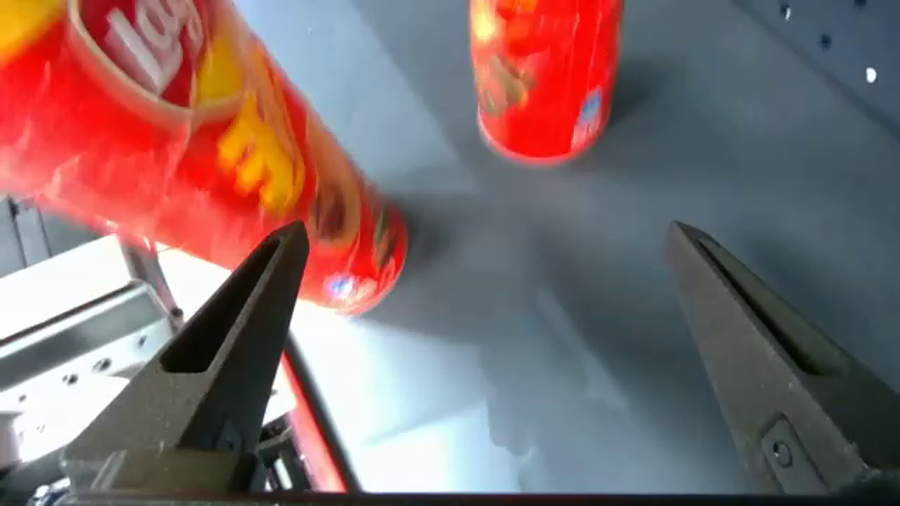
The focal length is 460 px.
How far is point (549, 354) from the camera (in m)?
0.207
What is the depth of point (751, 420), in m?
0.087
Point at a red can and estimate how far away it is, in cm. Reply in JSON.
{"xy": [544, 41], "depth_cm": 15.4}
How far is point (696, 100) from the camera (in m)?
0.232
